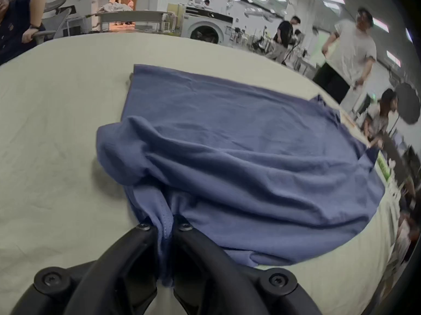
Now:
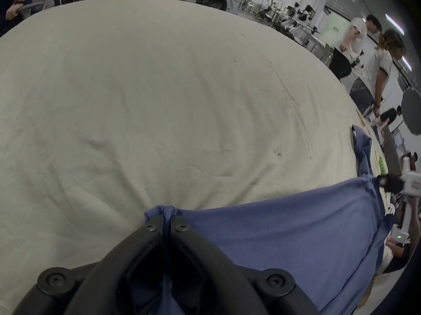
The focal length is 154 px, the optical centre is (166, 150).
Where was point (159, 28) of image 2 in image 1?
[147, 56]
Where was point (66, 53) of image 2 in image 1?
[76, 71]
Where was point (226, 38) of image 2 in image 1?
[202, 60]
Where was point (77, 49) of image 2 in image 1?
[84, 69]
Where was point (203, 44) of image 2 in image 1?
[179, 65]
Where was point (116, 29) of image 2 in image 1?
[114, 57]
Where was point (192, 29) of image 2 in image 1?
[173, 56]
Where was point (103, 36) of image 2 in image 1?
[104, 62]
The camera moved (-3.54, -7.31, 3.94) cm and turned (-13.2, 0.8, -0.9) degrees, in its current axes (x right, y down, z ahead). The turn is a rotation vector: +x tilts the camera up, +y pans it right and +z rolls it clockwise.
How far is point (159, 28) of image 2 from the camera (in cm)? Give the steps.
Match in image 1: (147, 56)
Lens distortion: too large to triangulate
Estimated depth ≈ 23.3 cm
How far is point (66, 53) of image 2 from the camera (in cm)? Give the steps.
Match in image 1: (76, 71)
Lens distortion: too large to triangulate
Estimated depth ≈ 16.9 cm
